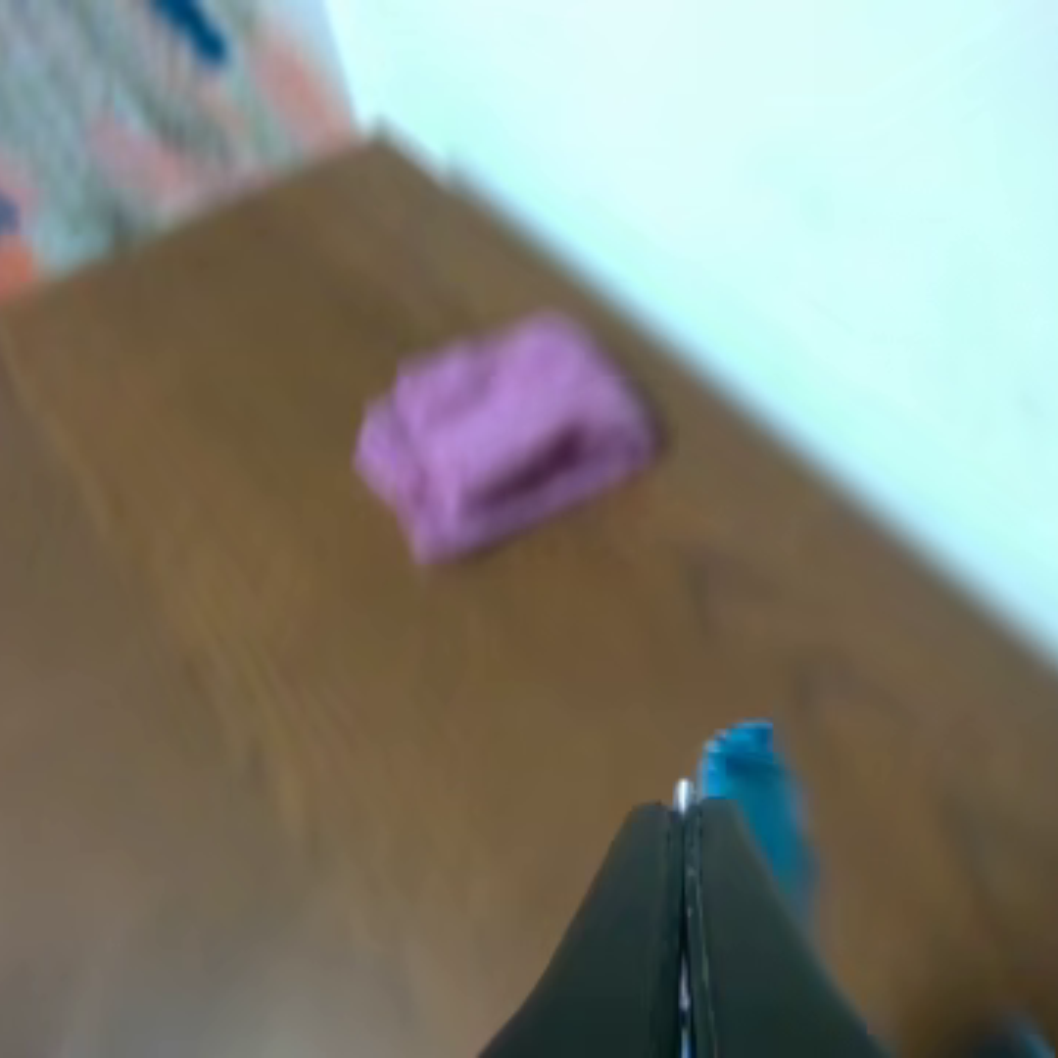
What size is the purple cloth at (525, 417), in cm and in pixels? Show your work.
Real size ~ 15.9 cm
Edge pixels: (378, 491), (615, 373)
Apparent size = sqrt((615 - 378)**2 + (491 - 373)**2) = 265 px
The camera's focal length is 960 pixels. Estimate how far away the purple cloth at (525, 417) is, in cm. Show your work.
Distance from the camera = focal length * real size / apparent size = 960 * 15.9 / 265 = 57.6 cm
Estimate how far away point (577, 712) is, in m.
0.503
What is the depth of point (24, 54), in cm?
81.1
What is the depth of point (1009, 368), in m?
0.451
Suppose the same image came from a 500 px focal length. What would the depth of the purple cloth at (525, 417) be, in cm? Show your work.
Distance from the camera = focal length * real size / apparent size = 500 * 15.9 / 265 = 30.0 cm
